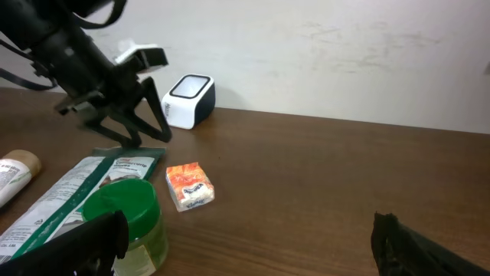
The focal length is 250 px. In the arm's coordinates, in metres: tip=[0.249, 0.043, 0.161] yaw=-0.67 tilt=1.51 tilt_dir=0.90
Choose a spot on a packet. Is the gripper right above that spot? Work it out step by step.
Packet: pixel (191, 187)
Going straight down, the gripper lands: below the picture
Error right in the picture ~ -0.072 m
Error up in the picture ~ 0.197 m
Picture right, in the arm's axes = (cos(yaw), sin(yaw)) = (cos(-0.67), sin(-0.67)) = (0.784, -0.621)
Picture up, in the arm's axes = (-sin(yaw), cos(yaw)) = (0.621, 0.784)
Move = error right * picture right + error up * picture up = -0.072 * (0.784, -0.621) + 0.197 * (0.621, 0.784) = (0.066, 0.199) m
Target = tip + move = (0.249, 0.043) + (0.066, 0.199) = (0.315, 0.242) m
Distance to move = sqrt(0.066**2 + 0.199**2) = 0.210 m
Lined up (within 0.02 m)? 0.210 >= 0.02, so no
